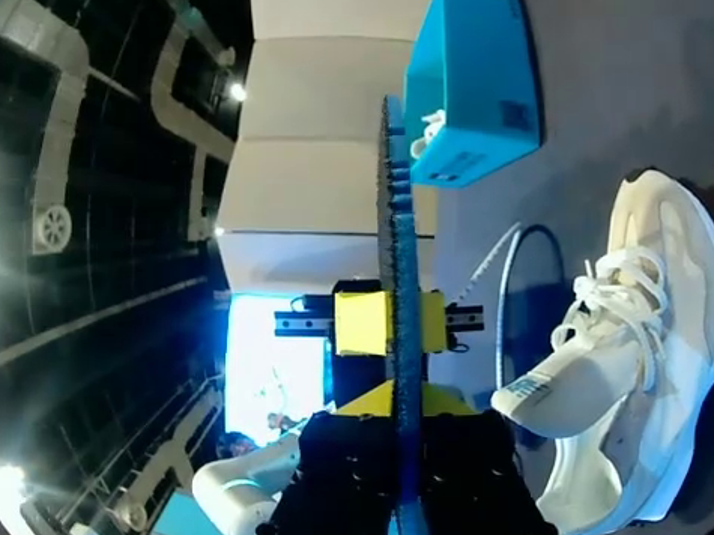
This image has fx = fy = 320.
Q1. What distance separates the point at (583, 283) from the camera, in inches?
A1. It's roughly 6.6 inches from the lens.

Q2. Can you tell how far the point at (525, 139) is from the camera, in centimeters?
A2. That's 35.3 centimeters.

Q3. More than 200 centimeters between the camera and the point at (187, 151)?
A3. Yes

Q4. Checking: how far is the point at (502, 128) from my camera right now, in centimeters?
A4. Looks like 35.0 centimeters.

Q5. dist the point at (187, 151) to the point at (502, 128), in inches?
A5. roughly 216.6 inches

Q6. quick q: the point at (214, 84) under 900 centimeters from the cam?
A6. Yes

